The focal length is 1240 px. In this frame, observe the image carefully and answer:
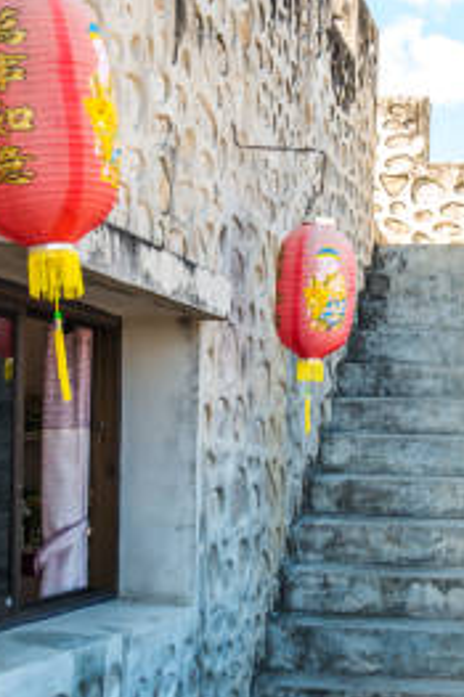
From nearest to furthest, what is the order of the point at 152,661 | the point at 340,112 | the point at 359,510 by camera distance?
the point at 152,661 → the point at 359,510 → the point at 340,112

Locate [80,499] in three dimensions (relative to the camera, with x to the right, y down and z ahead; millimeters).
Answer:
(-524, 528, 4335)

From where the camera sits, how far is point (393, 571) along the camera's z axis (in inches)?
220

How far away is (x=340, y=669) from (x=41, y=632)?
1.94m

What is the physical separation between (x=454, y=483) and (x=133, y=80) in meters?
2.94

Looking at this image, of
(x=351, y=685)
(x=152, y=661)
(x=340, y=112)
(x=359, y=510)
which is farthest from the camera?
(x=340, y=112)

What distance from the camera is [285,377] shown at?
5.79 m

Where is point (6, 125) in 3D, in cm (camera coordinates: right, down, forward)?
(-46, -45, 257)

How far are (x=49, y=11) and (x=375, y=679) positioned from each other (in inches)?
134

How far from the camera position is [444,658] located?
5089 mm

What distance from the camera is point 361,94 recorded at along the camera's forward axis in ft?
26.9

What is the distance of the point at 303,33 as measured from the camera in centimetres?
632

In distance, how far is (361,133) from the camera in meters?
8.23

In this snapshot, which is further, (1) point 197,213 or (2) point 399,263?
(2) point 399,263

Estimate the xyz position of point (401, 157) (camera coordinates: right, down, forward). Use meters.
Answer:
(1.37, -1.53, 9.91)

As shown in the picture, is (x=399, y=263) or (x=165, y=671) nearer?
(x=165, y=671)

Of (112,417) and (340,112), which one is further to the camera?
(340,112)

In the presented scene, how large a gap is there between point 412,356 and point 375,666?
8.07ft

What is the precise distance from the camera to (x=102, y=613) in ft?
13.4

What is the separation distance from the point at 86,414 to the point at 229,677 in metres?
1.24

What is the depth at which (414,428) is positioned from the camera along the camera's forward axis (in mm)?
6561

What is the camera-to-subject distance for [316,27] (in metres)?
6.63

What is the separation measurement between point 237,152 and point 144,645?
203cm
